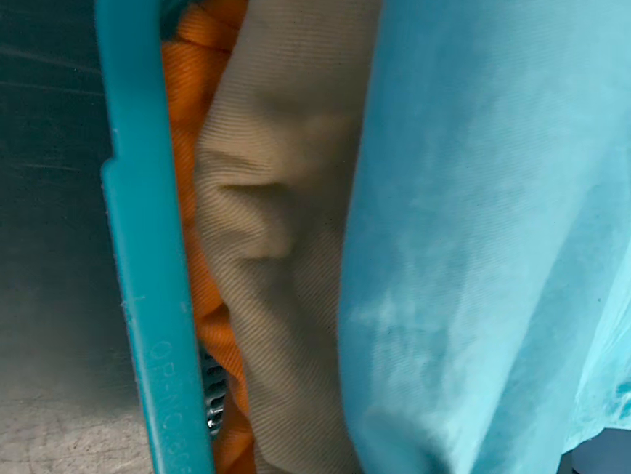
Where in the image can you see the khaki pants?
[284,195]

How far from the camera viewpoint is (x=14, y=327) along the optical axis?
9.29 inches

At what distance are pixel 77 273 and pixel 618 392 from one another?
0.903ft

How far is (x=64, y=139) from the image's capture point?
228 mm

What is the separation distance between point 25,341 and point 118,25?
0.525 ft

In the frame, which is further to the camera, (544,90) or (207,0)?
(207,0)

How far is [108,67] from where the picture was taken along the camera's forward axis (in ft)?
0.407

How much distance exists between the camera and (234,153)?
0.413 ft

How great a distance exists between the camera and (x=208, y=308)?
0.526 ft

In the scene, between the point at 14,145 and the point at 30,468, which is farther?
the point at 30,468

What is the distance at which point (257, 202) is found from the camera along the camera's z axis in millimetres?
130

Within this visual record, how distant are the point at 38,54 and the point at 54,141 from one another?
32 millimetres

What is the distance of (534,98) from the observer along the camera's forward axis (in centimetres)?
5.8

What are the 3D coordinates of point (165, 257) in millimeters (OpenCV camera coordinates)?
(-38, 4, 145)

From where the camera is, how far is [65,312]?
0.801ft

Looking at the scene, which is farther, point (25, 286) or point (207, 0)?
point (25, 286)

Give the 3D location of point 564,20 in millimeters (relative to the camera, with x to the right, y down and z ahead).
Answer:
(31, -25, 53)
